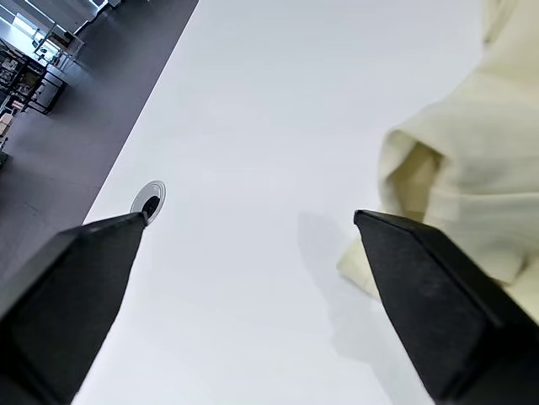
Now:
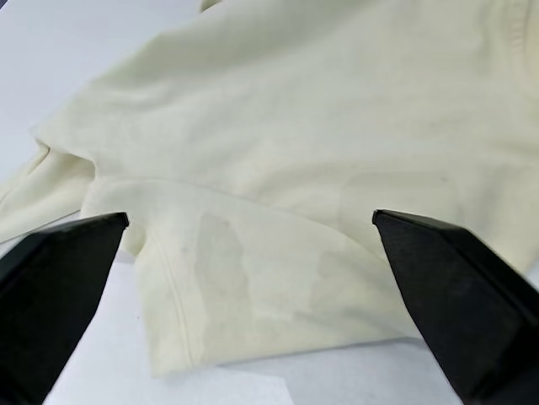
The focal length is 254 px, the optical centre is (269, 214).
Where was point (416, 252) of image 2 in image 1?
on the gripper
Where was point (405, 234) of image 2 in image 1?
on the gripper
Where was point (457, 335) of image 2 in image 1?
on the gripper
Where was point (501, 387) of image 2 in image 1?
on the gripper
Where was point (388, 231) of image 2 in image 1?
on the gripper
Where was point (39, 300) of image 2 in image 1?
on the gripper
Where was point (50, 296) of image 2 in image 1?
on the gripper
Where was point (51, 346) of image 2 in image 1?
on the gripper
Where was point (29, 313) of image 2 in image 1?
on the gripper
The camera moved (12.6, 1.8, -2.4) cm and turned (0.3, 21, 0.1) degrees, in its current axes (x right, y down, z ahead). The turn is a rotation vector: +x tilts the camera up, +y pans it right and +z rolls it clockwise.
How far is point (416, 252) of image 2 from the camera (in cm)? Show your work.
In image 1: it moves with the camera, so can't triangulate
Depth: about 7.5 cm
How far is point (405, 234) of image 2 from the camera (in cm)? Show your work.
In image 1: it moves with the camera, so can't triangulate
Depth: about 8.1 cm
